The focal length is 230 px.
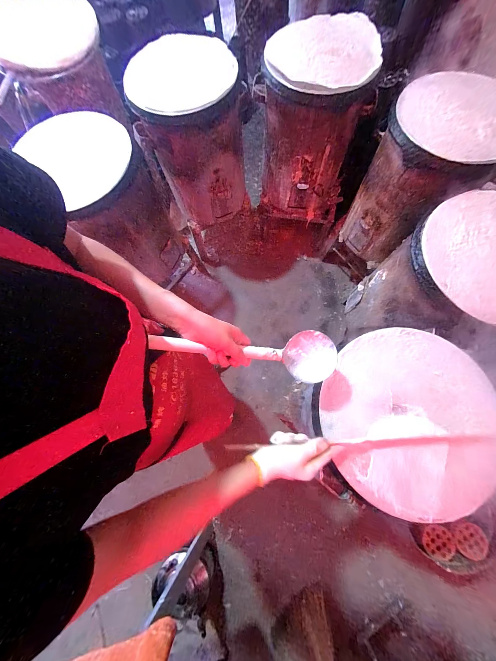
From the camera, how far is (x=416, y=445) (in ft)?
1.467

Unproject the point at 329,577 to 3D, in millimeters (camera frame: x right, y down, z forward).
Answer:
(362, 1099, 1034)

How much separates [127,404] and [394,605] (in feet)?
5.244

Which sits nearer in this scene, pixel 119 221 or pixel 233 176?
pixel 119 221

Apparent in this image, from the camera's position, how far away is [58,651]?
3.074 feet

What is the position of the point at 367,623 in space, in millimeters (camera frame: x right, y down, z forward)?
(508, 1244, 985)

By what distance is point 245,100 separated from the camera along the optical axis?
88.9cm

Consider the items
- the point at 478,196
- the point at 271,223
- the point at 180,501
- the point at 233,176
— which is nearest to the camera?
the point at 180,501

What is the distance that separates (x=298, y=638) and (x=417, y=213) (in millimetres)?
1704

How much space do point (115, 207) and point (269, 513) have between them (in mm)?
1459

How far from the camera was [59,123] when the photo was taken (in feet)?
2.401

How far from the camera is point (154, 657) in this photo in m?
0.479

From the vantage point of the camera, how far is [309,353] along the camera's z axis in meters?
0.445

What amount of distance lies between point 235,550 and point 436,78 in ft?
6.594

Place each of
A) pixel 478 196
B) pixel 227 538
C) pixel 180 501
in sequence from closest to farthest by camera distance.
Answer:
pixel 180 501, pixel 478 196, pixel 227 538

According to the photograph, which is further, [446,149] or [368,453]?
[446,149]

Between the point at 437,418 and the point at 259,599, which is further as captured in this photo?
the point at 259,599

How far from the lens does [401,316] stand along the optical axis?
0.699 m

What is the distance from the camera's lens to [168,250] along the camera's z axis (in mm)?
996

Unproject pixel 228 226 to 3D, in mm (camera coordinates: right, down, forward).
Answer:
(-118, -639, 1425)

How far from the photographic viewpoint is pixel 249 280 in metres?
1.422

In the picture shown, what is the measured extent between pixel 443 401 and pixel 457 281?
28.8 cm

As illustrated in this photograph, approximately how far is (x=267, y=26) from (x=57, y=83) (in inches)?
54.70
